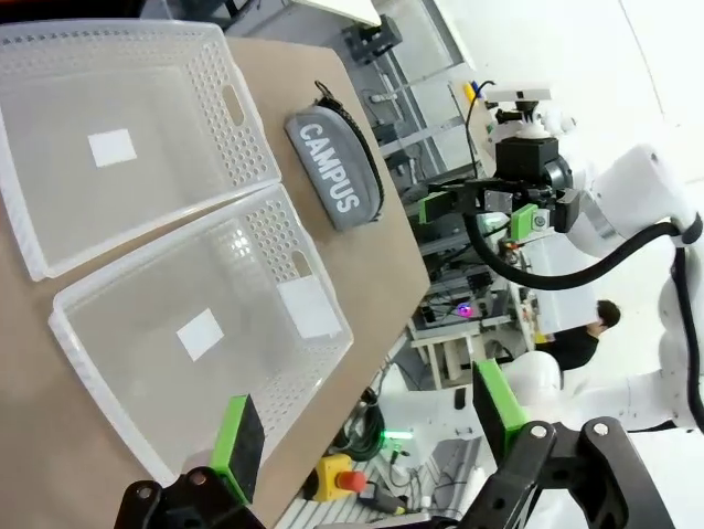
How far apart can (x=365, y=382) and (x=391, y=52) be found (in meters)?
3.48

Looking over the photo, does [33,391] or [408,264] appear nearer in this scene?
[33,391]

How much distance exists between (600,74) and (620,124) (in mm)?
492

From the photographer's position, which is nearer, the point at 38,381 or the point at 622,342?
the point at 38,381

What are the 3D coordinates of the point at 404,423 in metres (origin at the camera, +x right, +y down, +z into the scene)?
(0.110, 0.331, 0.786)

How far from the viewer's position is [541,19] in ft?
9.18

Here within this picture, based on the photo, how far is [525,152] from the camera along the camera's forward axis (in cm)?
38.6

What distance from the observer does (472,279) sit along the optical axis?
10.644ft

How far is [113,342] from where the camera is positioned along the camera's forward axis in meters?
0.31

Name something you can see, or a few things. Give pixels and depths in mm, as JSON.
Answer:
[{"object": "pouch", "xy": [336, 168], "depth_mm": 619}]

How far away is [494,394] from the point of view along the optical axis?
106 millimetres

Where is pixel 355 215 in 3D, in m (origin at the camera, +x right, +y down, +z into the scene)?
(0.006, -0.079, 0.648)

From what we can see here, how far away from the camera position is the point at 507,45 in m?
3.04

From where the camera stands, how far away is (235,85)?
416 millimetres

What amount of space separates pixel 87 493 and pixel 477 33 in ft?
12.74

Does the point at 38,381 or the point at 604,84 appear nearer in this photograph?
the point at 38,381

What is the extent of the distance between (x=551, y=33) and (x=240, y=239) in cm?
363.8

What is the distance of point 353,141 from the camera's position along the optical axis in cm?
58.8
